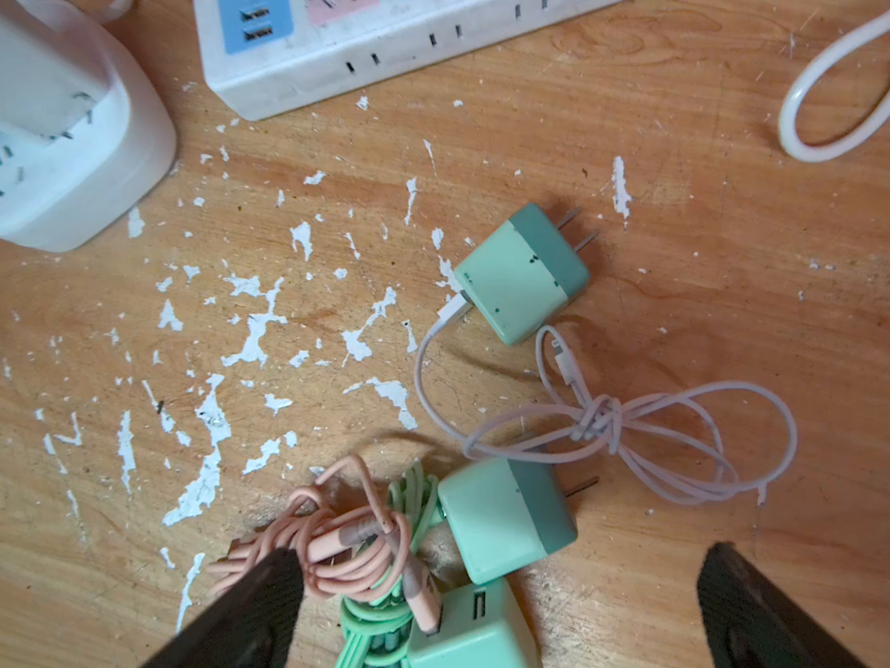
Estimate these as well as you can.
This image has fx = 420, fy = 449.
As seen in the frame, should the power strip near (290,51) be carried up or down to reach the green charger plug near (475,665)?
down
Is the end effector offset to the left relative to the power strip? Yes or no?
no
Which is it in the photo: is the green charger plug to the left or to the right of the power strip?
right
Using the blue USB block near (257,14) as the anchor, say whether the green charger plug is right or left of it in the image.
right
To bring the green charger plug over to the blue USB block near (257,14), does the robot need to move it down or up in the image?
up
